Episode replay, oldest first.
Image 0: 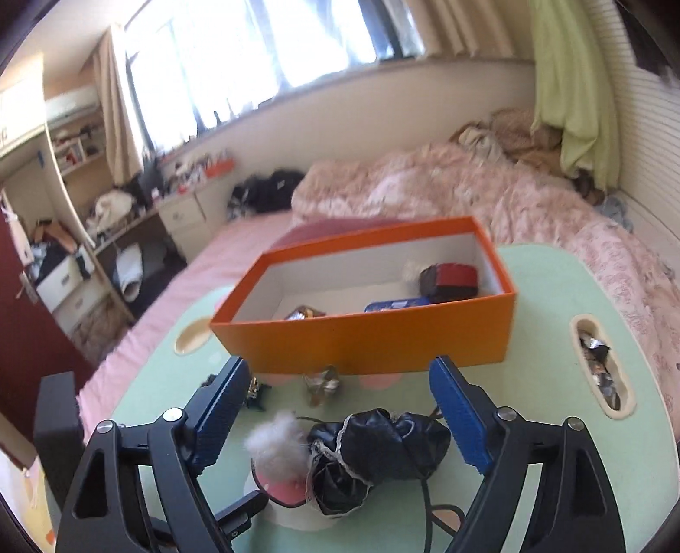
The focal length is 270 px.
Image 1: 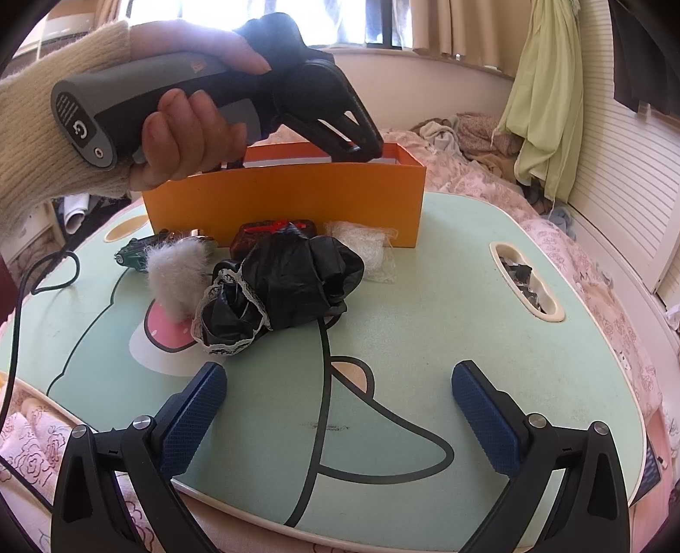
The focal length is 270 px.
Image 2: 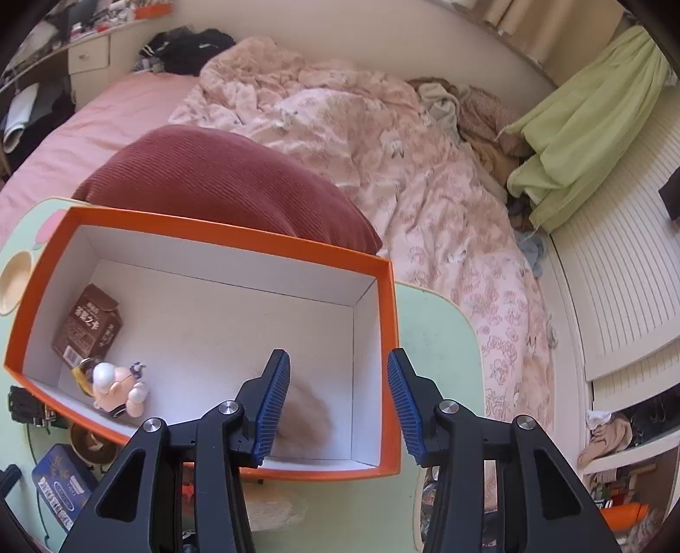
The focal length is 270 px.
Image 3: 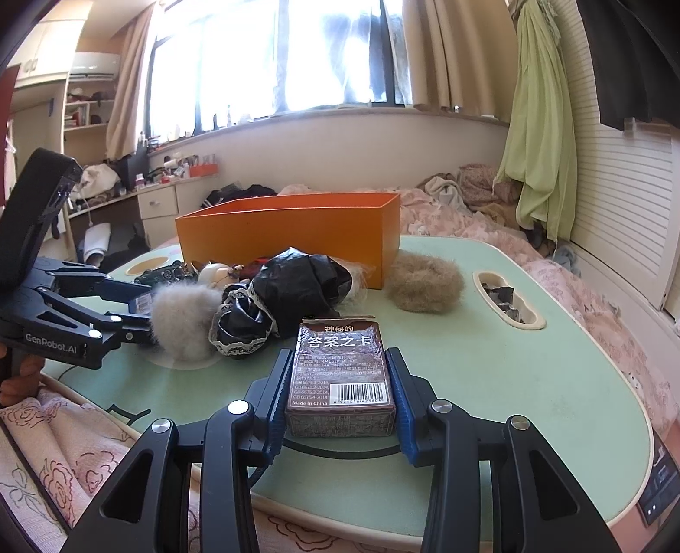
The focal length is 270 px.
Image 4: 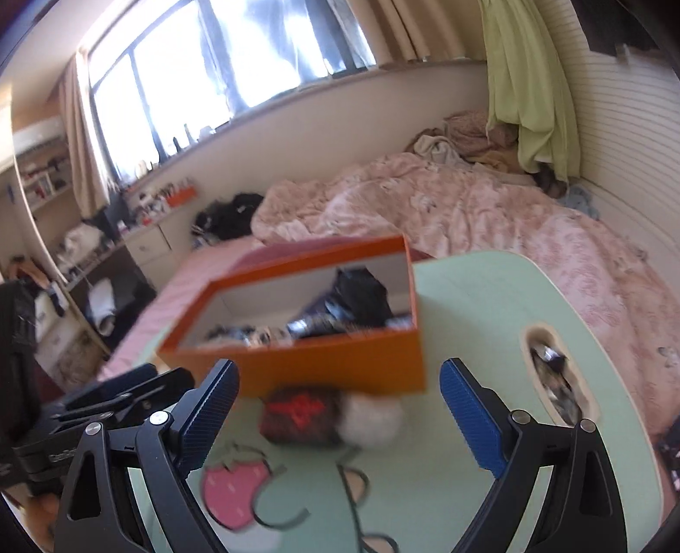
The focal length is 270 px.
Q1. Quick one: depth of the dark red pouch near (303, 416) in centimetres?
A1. 15.7 centimeters

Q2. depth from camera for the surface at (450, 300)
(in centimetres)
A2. 24.5 centimeters

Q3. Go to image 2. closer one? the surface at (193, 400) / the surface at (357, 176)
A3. The surface at (193, 400)

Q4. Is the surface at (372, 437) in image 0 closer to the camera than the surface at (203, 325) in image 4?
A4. Yes

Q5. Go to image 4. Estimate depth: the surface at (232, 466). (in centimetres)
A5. 15.7 centimeters

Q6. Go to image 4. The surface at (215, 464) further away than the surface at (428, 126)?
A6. No

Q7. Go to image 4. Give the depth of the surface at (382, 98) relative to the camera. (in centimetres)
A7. 105.1 centimeters

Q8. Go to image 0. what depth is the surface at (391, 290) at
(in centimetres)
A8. 28.2 centimeters

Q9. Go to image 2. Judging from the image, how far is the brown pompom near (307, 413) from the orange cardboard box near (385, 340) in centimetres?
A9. 7.4 centimeters

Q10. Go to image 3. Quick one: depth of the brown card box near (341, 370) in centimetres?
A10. 10.2 centimeters

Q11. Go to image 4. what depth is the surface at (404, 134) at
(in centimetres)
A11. 113.0 centimeters

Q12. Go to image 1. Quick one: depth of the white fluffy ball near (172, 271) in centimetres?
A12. 12.2 centimeters

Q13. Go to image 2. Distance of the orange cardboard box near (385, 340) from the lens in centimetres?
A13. 15.2 centimeters

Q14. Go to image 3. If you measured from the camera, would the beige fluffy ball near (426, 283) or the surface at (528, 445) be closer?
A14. The surface at (528, 445)

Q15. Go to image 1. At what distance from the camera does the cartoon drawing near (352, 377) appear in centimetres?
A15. 11.7 centimeters

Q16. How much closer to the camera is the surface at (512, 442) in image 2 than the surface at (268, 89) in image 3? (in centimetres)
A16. 129.2 centimeters

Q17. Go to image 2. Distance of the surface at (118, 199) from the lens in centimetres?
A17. 19.1 centimeters

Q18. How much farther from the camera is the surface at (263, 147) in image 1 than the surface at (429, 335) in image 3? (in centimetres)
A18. 12.2 centimeters

